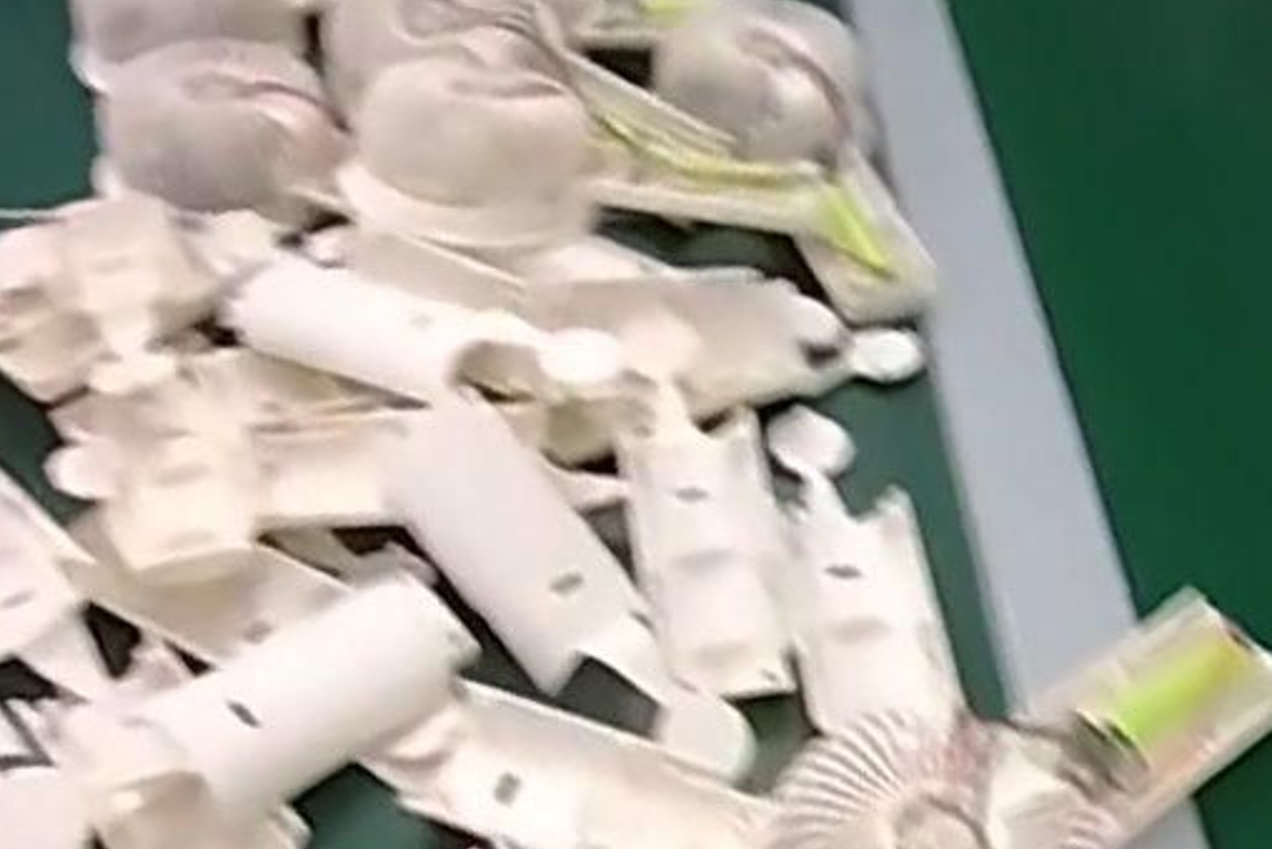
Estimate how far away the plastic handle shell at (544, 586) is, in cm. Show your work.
Opposite edges: (438, 401), (729, 778)
Physical span ≈ 13.3 cm
Span in the image = √((729 − 438)² + (778 − 401)²) = 476 px
Focal length ≈ 1600 px
Depth = focal length × physical span / span in the image = 1600 × 13.3 / 476 = 44.7 cm
